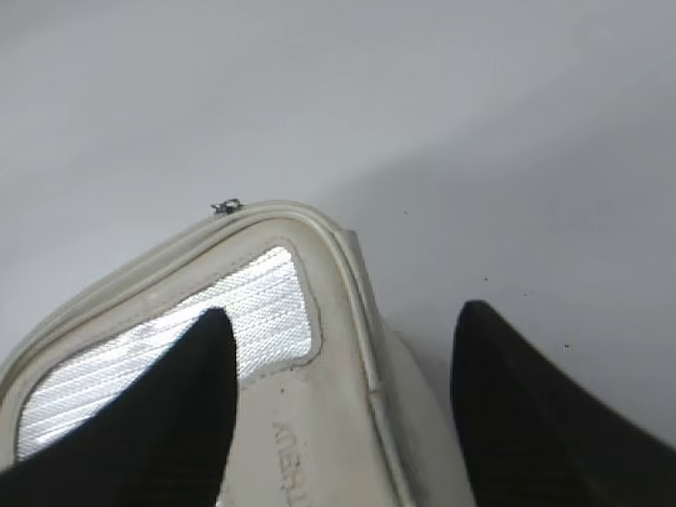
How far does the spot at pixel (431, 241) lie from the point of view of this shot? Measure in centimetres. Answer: Roughly 36.2 centimetres.
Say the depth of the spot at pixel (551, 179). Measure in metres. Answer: 0.347 metres from the camera.
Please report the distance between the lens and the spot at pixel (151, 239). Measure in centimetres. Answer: Roughly 42.8 centimetres.
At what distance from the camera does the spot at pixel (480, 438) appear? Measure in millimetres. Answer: Approximately 104 millimetres.
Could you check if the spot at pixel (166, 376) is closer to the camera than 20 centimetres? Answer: yep
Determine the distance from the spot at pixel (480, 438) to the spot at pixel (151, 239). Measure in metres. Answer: Approximately 0.361 metres.
